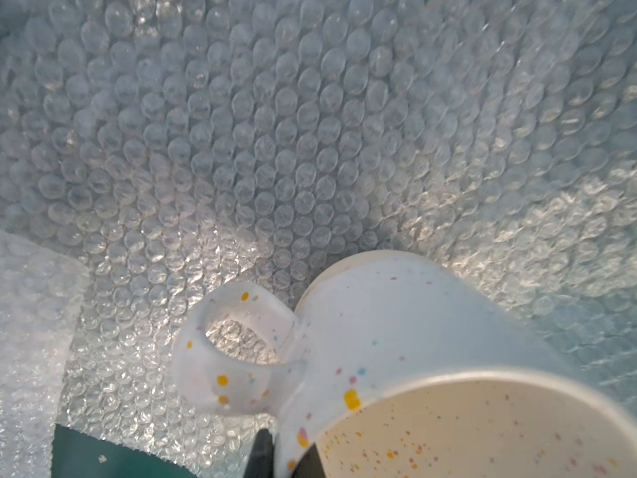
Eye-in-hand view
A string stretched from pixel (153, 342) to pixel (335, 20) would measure 0.162 meters.
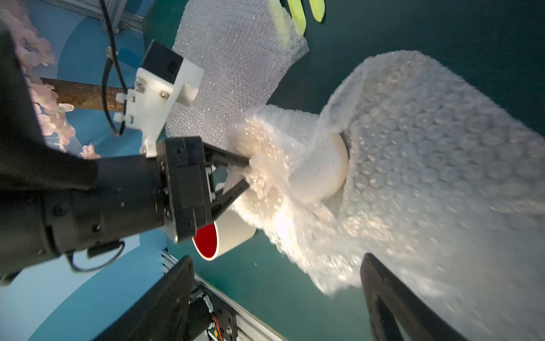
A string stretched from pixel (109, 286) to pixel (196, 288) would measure 0.323 meters.
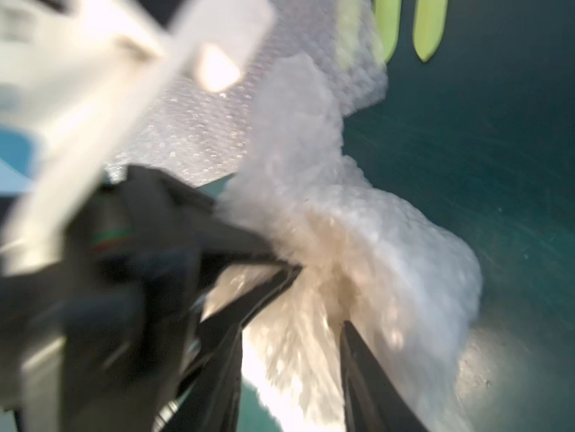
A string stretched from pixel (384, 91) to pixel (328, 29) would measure 0.062 meters.
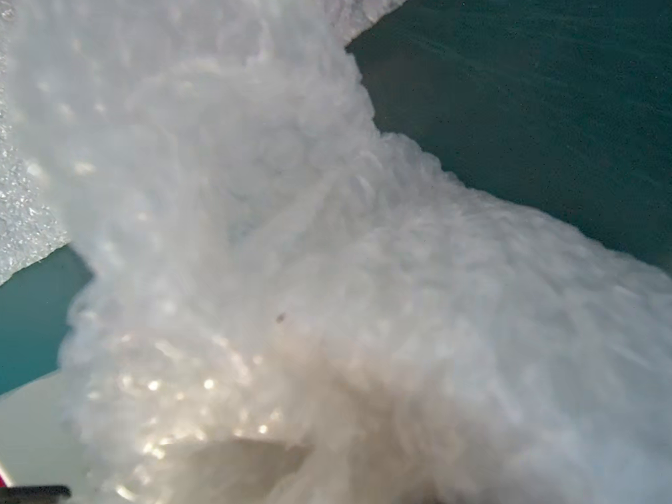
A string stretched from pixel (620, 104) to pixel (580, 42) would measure 0.019 meters.
